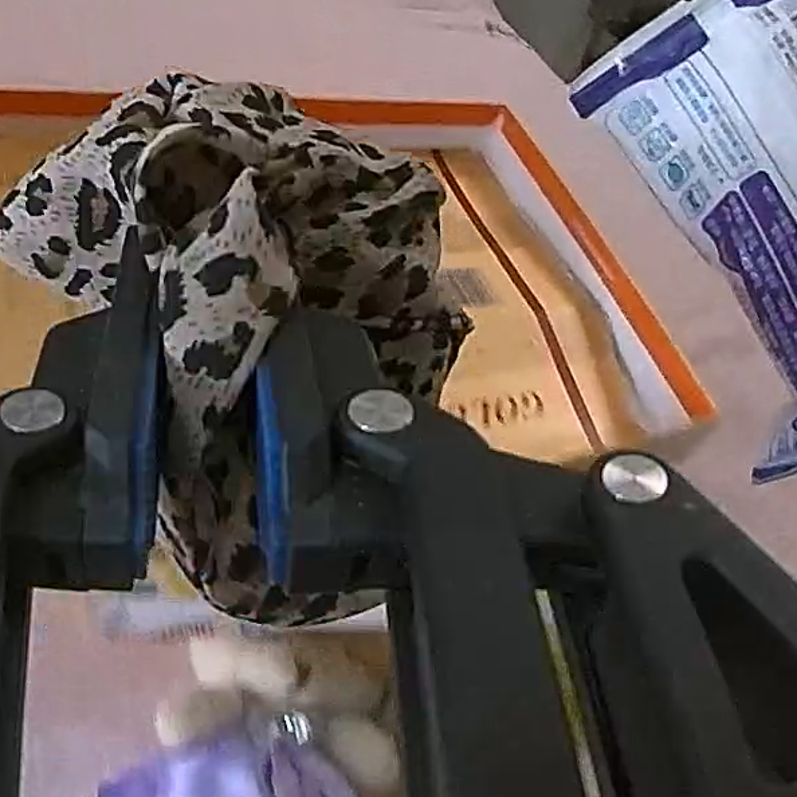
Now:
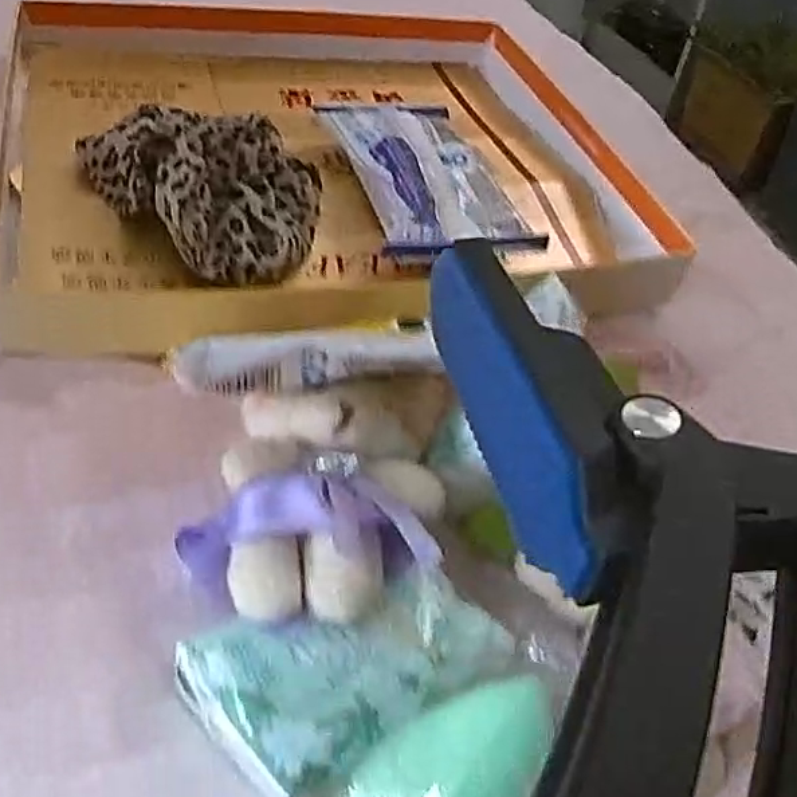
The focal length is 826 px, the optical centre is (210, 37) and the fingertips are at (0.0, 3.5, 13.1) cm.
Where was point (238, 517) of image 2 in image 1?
[168, 784]
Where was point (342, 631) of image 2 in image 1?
out of view
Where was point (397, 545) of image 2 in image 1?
out of view
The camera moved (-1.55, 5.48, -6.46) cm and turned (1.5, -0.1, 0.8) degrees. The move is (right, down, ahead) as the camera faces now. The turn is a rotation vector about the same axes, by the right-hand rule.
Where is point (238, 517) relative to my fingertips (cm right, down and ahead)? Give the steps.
Same point in image 1: (168, 784)
Lens distortion: too large to triangulate
Estimated depth ~ 19.4 cm
Right of the camera ~ 0.7 cm
Down from the camera ~ 12.8 cm
From the fingertips = (right, down, depth) - fingertips = (0.7, 12.8, 19.4) - (0.0, 3.5, 13.1) = (0.7, 9.3, 6.3) cm
Between the fingers? no
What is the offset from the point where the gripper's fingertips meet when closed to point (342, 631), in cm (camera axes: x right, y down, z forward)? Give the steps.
Same point in image 1: out of view, so can't triangulate
Estimated depth ~ 16.7 cm
Right of the camera ~ 3.3 cm
Down from the camera ~ 15.0 cm
From the fingertips = (right, down, depth) - fingertips = (3.3, 15.0, 16.7) - (0.0, 3.5, 13.1) = (3.3, 11.5, 3.6) cm
Between the fingers? no
